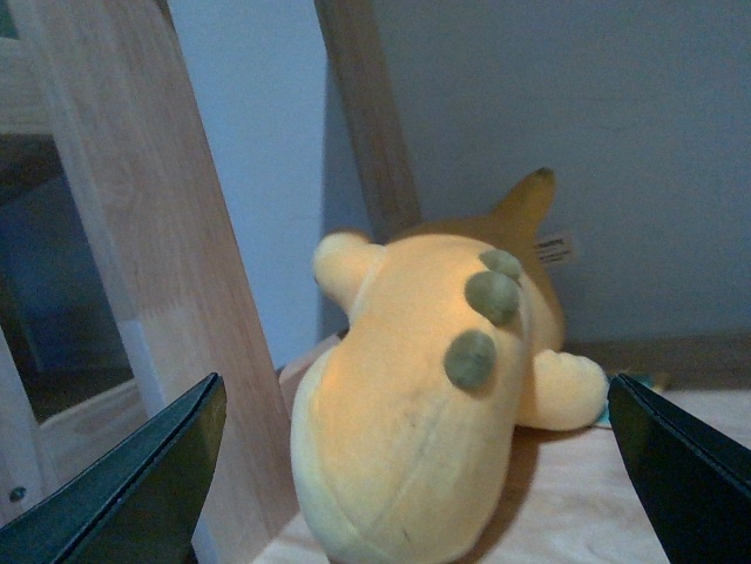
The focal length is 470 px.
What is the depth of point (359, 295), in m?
0.27
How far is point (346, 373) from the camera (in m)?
0.22
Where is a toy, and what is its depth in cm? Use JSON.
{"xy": [447, 361], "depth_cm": 19.8}
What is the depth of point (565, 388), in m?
0.26
